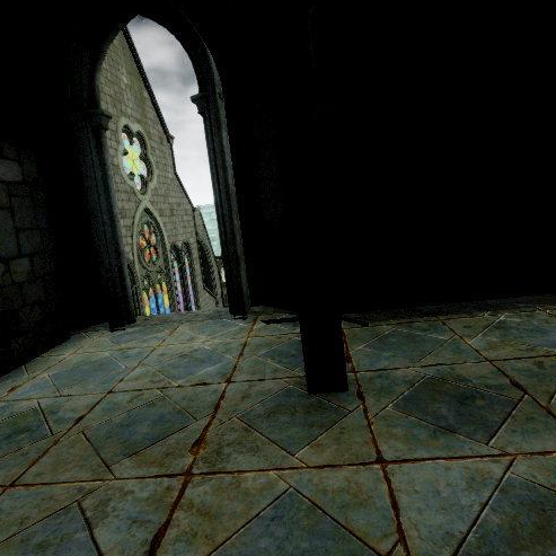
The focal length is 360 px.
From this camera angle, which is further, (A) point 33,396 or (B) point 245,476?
(A) point 33,396

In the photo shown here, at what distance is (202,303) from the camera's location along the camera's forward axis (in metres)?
28.6

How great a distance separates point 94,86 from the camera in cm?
518

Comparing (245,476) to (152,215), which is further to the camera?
(152,215)

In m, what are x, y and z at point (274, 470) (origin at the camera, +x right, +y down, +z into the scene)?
(-0.02, 1.17, 2.32)

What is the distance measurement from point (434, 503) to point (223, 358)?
2.65 metres

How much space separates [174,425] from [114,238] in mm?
3654

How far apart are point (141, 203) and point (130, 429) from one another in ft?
59.9

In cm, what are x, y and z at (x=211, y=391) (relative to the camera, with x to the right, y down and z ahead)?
(-62, 103, 343)

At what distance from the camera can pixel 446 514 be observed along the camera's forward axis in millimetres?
1875

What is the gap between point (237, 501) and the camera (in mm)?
2129

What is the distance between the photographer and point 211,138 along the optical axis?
16.7 feet

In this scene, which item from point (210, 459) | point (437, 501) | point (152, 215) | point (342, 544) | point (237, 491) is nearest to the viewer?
point (342, 544)

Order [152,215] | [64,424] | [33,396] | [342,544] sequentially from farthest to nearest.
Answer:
[152,215]
[33,396]
[64,424]
[342,544]

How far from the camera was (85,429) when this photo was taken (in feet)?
10.1

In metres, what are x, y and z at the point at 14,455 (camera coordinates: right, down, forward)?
(-1.98, 1.31, 2.84)

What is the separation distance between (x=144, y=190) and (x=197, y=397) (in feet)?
62.9

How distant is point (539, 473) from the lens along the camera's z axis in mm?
2046

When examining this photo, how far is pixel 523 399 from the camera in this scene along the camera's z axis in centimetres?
270

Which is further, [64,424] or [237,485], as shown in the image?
[64,424]

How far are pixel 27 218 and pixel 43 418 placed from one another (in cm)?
298

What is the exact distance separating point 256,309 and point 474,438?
3.83 m

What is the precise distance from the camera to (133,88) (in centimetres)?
1956
